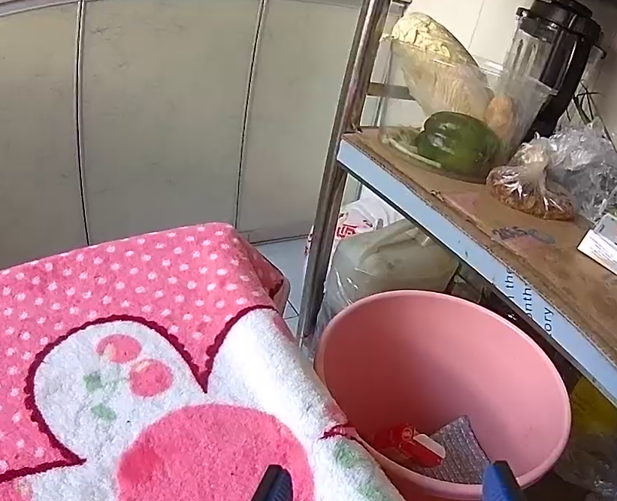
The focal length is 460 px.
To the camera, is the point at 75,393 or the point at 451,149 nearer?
the point at 75,393

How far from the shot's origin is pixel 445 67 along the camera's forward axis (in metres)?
0.563

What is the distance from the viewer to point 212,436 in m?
0.248

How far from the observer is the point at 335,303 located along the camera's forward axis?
2.409ft

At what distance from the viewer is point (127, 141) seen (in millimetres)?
975

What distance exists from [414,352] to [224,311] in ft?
0.733

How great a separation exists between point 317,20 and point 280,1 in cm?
10.7

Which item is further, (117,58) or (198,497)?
(117,58)

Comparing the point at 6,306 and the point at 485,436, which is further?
the point at 485,436

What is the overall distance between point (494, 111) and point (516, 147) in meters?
0.057

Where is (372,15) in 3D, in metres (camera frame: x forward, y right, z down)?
(0.588, 0.072, -0.333)

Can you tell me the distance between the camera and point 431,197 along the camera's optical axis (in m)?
0.521

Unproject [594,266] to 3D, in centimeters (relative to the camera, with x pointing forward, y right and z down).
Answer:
(42.1, 29.4, 0.4)

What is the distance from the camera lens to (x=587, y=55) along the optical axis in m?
0.529

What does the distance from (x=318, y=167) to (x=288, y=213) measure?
0.150 m

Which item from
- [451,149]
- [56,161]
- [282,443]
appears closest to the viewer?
[282,443]

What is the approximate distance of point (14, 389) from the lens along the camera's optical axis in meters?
0.256

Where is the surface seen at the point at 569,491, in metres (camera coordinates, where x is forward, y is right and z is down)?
(0.498, 0.354, 0.320)

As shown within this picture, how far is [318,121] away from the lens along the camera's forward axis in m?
1.178

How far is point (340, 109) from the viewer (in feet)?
2.187

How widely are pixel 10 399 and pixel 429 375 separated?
1.318ft

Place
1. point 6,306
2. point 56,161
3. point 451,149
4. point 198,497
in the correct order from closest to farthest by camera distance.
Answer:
point 198,497 → point 6,306 → point 451,149 → point 56,161

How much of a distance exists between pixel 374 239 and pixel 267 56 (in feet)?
1.939
